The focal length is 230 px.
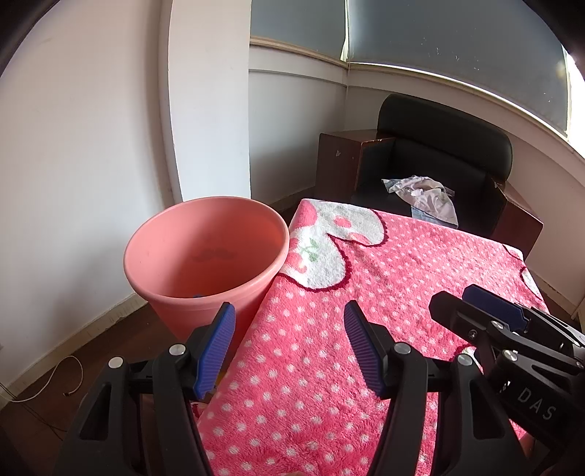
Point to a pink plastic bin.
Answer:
[205,256]

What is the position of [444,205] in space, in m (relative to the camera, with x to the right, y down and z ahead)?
(0.600, -0.171, 0.732)

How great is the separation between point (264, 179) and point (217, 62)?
74.3cm

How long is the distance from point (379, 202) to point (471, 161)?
670 mm

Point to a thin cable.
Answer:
[49,379]

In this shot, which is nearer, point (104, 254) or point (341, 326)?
point (341, 326)

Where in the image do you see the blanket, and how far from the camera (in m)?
[384,293], 0.256 m

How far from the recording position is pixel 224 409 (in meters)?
0.138

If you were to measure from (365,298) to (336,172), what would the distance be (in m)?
0.694

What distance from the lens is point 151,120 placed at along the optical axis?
20.27 inches

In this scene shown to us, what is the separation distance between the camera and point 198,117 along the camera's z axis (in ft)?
1.758

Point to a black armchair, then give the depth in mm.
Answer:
(439,154), 916 mm

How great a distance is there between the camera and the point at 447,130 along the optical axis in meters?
0.860

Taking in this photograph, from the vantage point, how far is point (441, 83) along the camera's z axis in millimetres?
818

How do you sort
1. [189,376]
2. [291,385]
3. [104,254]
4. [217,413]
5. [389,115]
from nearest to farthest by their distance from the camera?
[189,376] < [217,413] < [291,385] < [104,254] < [389,115]

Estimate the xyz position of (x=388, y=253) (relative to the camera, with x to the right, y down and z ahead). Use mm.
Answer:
(144, 7, 317)

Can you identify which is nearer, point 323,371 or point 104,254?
point 323,371

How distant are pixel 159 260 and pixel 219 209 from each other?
5.28 inches

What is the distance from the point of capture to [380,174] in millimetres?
984

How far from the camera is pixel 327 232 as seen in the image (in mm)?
347

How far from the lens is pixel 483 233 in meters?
0.609
